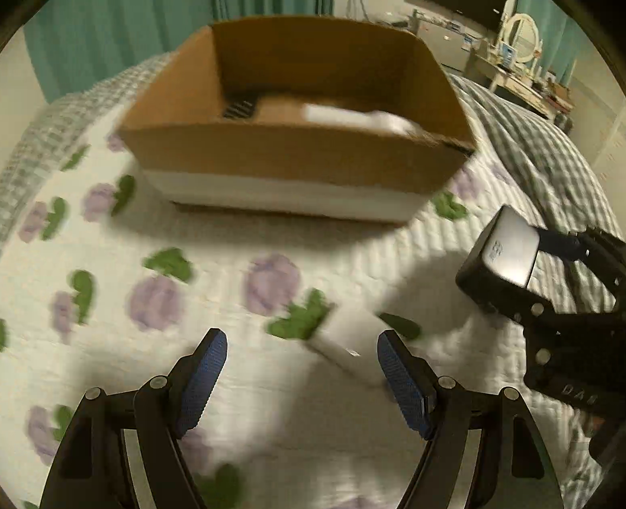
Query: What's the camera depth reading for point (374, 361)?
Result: Looks like 0.147 metres.
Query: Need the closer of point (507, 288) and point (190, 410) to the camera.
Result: Point (190, 410) is nearer the lens.
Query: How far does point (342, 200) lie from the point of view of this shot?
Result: It's 0.162 metres away.
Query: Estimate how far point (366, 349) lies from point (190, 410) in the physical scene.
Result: 0.115 metres or so.
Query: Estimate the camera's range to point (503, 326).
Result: Somewhere near 0.154 metres.
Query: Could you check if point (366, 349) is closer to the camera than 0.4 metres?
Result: Yes.
